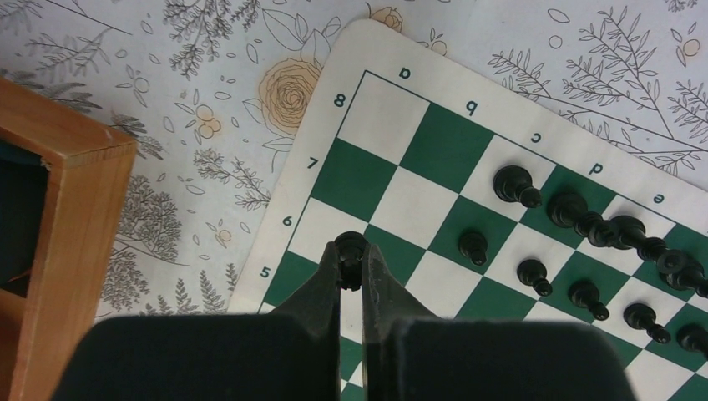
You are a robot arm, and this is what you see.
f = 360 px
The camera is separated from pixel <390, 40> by 17.6 cm.
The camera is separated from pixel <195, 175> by 20.7 cm.
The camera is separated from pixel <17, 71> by 19.7 cm.
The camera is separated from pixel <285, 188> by 20.4 cm.
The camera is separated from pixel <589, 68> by 17.4 cm.
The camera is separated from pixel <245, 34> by 18.2 cm.
